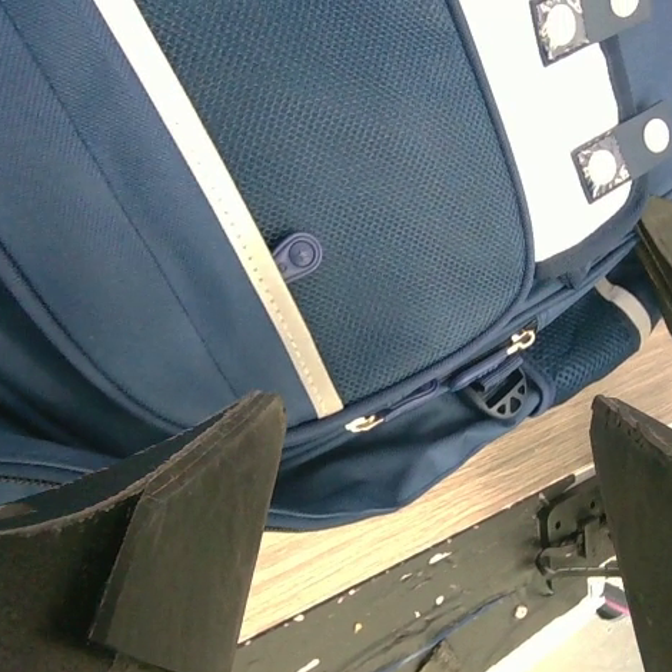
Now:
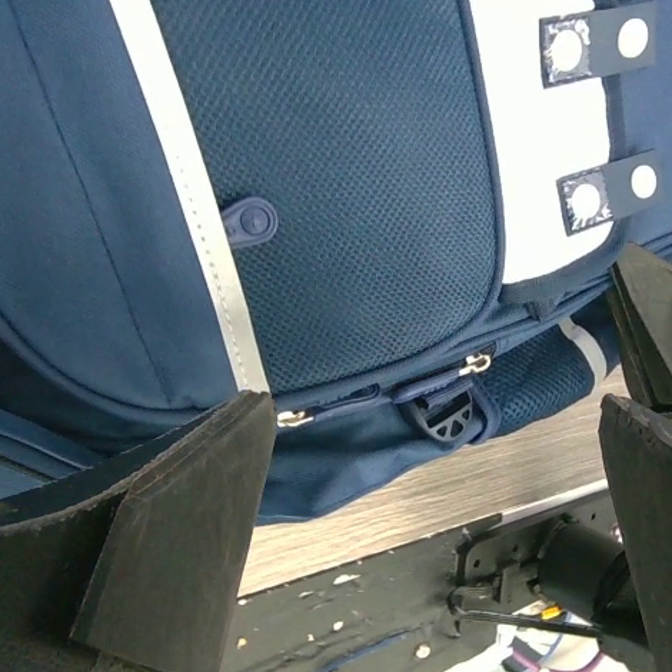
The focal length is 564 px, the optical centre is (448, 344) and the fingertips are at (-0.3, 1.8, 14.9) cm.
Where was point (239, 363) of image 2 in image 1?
[311, 383]
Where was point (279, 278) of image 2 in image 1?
[332, 299]
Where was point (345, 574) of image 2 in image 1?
[438, 553]
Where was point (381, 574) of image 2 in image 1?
[470, 548]
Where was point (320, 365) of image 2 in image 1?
[382, 371]
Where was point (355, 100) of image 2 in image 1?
[369, 122]
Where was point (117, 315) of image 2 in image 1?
[200, 359]
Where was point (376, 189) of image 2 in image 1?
[404, 201]
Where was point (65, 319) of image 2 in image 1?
[149, 363]
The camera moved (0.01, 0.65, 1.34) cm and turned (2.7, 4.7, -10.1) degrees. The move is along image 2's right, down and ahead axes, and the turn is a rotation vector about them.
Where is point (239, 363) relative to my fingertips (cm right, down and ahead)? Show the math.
In image 1: (311, 383)
Lens distortion: small
Without the rotation = (311, 383) rotated by (-2.7, -4.7, 10.1) degrees = (253, 381)
Parallax in y = 381 − 363 = 18 px
Pixels from centre = 381 − 344 = 37 px
Depth = (focal length × move down − pixels from centre × move ahead) / parallax = (564 × 0.65 − 37 × 1.34) / 18 = (366.6 − 49.58) / 18 = 317.02 / 18 = 17.6 cm
Right of the camera = (x − centre x) × depth / focal length = (239 − 448) × 17.6 / 564 = -6.5 cm
Down from the camera = (y − centre y) × depth / focal length = (363 − 344) × 17.6 / 564 = 0.6 cm
Offset = (right, down, depth) − fingertips = (-6.5, 0.6, 17.6) − (-0.3, 1.8, 14.9) = (-6.2, -1.2, 2.7) cm
Between the fingers? no
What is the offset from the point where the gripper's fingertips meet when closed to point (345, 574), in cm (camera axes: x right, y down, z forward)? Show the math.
In image 1: (438, 553)
Lens distortion: small
Without the rotation = (438, 553) rotated by (-2.7, -4.7, 10.1) degrees = (351, 576)
Parallax in x = 351 − 345 = 6 px, too small to triangulate
Estimated depth ≈ 31.8 cm
Right of the camera = (x − centre x) × depth / focal length = (345 − 448) × 31.8 / 564 = -5.8 cm
Down from the camera = (y − centre y) × depth / focal length = (574 − 344) × 31.8 / 564 = 13.0 cm
Offset = (right, down, depth) − fingertips = (-5.8, 13.0, 31.8) − (-0.3, 1.8, 14.9) = (-5.5, 11.2, 16.9) cm
Between the fingers? no
